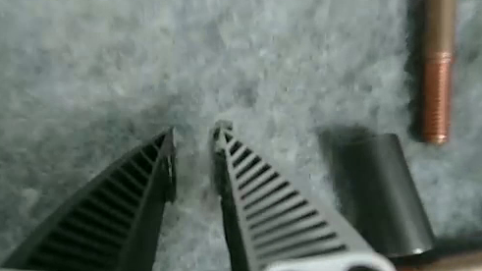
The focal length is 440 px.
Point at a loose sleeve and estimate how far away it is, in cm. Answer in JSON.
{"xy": [381, 192], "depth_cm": 12.8}
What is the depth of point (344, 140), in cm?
14.6
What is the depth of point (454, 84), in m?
0.146
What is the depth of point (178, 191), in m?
0.148
